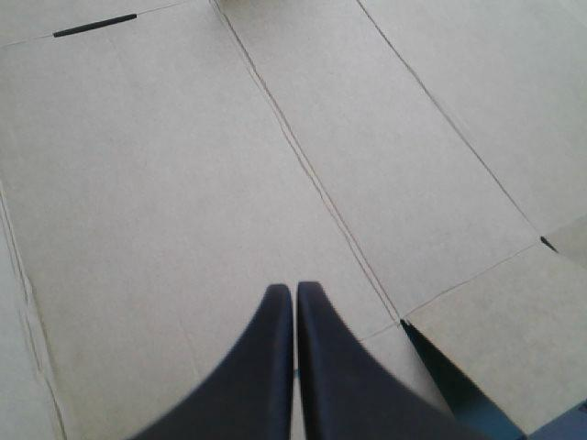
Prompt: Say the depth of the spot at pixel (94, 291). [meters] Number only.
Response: 0.245

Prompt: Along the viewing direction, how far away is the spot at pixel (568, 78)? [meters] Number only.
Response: 0.356

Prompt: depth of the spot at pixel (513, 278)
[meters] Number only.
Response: 0.277

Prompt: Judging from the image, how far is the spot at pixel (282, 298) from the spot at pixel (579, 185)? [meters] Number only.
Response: 0.289

